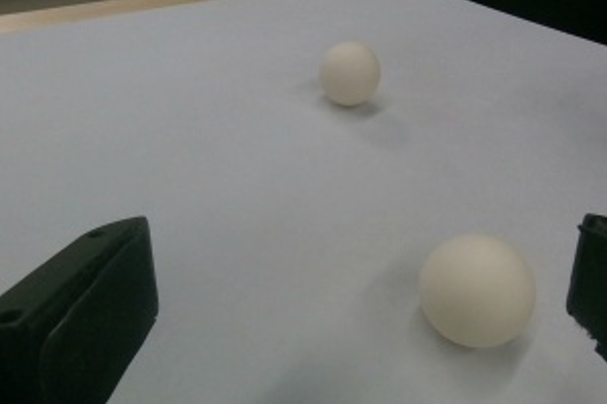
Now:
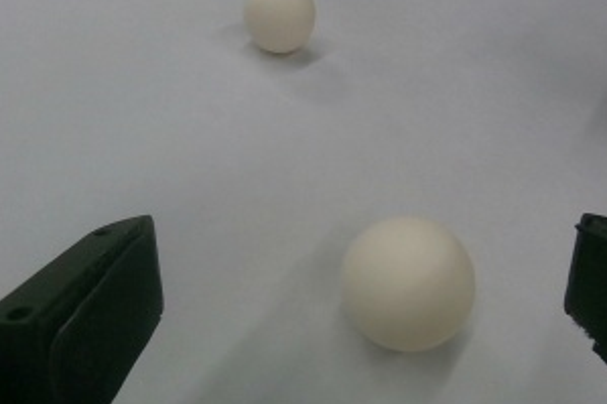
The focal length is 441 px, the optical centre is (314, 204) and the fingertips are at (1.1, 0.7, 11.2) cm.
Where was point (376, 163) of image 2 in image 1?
[438, 198]
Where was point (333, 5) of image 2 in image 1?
[391, 66]
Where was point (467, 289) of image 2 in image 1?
[529, 297]
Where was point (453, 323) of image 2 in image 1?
[518, 322]
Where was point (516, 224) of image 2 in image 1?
[567, 253]
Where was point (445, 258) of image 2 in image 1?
[511, 267]
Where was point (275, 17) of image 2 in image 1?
[345, 75]
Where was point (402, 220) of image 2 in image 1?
[472, 236]
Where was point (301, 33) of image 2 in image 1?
[367, 89]
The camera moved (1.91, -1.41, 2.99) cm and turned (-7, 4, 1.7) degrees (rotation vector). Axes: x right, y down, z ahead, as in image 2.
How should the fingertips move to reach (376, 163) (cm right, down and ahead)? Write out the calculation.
Match in image 1: (438, 198)
Lens distortion: small
Corrected for the turn = (438, 198) rotated by (7, -4, -1.7) degrees = (405, 141)
Shift in x = 405 - 376 = 29 px
Pixels from centre = 405 - 314 = 91 px
Depth = (focal length * move right - pixels from centre * move ahead) / shift = (441 * 1.91 - 91 * 2.99) / 29 = (842.31 - 272.09) / 29 = 570.22 / 29 = 19.7 cm
Right of the camera = (x - centre x) * depth / focal length = (376 - 314) * 19.7 / 441 = 2.8 cm
Down from the camera = (y - centre y) * depth / focal length = (163 - 204) * 19.7 / 441 = -1.8 cm
From the fingertips = (right, down, depth) - fingertips = (2.8, -1.8, 19.7) - (1.1, 0.7, 11.2) = (1.7, -2.5, 8.5) cm
Would the fingertips close on that exact spot? no
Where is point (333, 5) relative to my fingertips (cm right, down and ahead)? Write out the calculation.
Match in image 1: (391, 66)
Lens distortion: small
Corrected for the turn = (391, 66) rotated by (7, -4, -1.7) degrees = (357, 4)
Shift in x = 357 - 333 = 24 px
Pixels from centre = 357 - 314 = 43 px
Depth = (focal length * move right - pixels from centre * move ahead) / shift = (441 * 1.91 - 43 * 2.99) / 24 = (842.31 - 128.57) / 24 = 713.74 / 24 = 29.7 cm
Right of the camera = (x - centre x) * depth / focal length = (333 - 314) * 29.7 / 441 = 1.3 cm
Down from the camera = (y - centre y) * depth / focal length = (5 - 204) * 29.7 / 441 = -13.4 cm
From the fingertips = (right, down, depth) - fingertips = (1.3, -13.4, 29.7) - (1.1, 0.7, 11.2) = (0.2, -14.1, 18.5) cm
Would the fingertips close on that exact spot? no
